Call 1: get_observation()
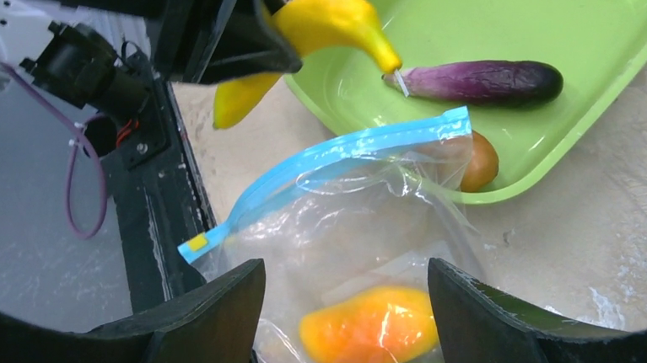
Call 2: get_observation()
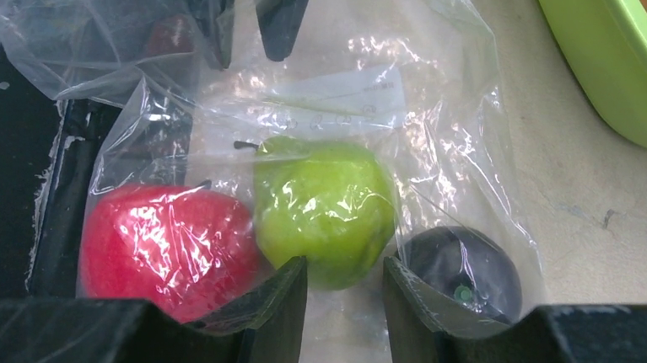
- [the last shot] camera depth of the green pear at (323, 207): 0.150 m
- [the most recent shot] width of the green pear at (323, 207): 0.062 m
